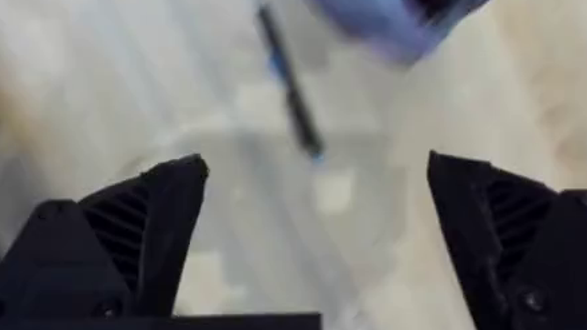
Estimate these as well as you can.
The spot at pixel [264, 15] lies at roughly 38.2 centimetres from the camera.
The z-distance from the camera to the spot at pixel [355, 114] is 40.3 centimetres.
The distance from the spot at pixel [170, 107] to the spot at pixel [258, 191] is 9.7 centimetres.
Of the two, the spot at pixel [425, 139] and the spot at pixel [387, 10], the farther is the spot at pixel [425, 139].
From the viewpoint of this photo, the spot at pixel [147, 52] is 37.8 centimetres away.
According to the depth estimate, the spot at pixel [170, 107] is 38.6 centimetres from the camera.
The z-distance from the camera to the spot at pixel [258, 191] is 40.4 centimetres.
